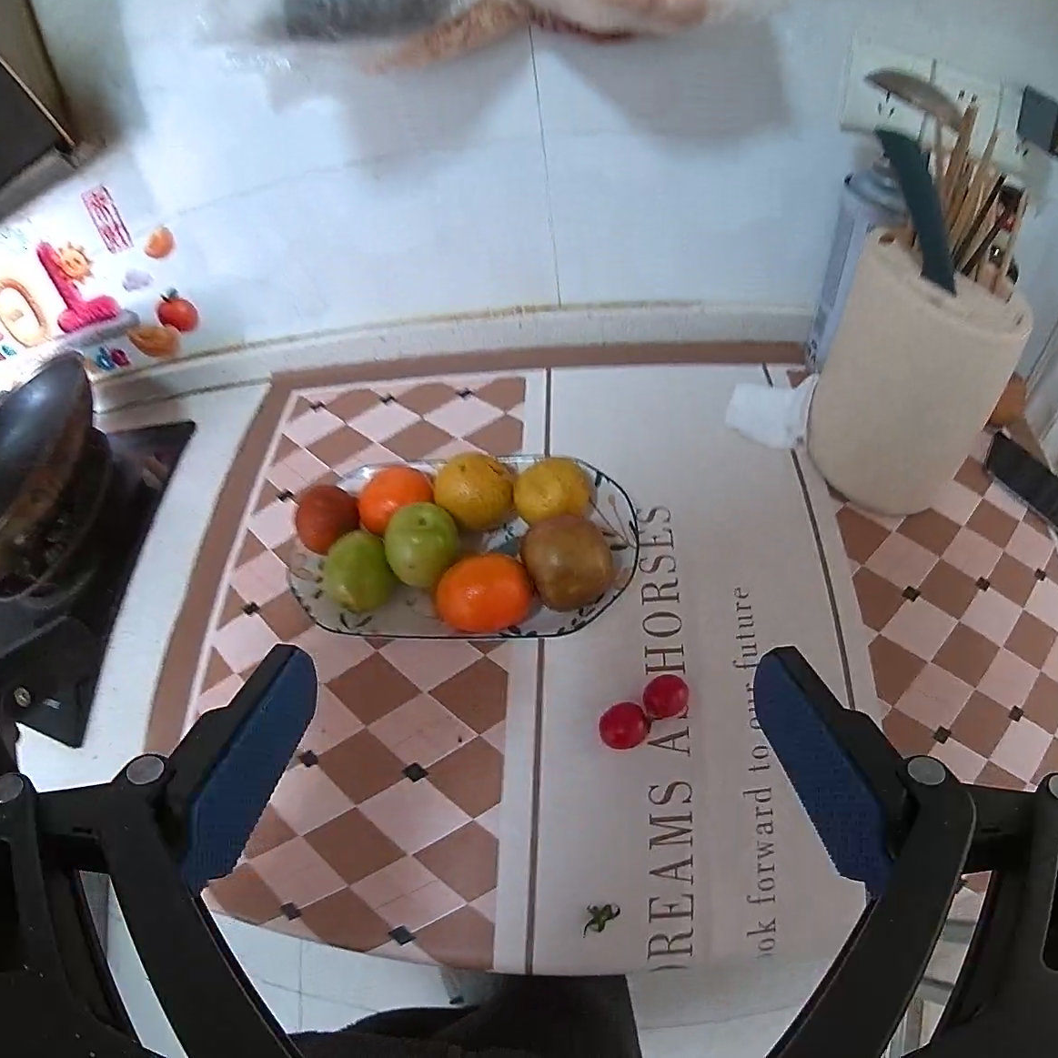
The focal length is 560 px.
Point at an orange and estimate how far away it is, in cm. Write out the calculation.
Position in the image: (483, 596)
Endpoints: (436, 603), (532, 587)
Span in pixels = sqrt((532 - 436)^2 + (603 - 587)^2) = 97 px
True span ≈ 6.5 cm
Distance from the camera = focal length * true span / span in pixels = 560 * 6.5 / 97 = 37.5 cm
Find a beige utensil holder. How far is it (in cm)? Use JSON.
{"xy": [918, 369], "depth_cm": 31.3}
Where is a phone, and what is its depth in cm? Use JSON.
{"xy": [1014, 468], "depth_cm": 41.8}
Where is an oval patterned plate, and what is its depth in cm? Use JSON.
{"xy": [408, 616], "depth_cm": 40.4}
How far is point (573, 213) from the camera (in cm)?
46.7
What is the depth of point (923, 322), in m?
0.29
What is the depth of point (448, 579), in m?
0.37
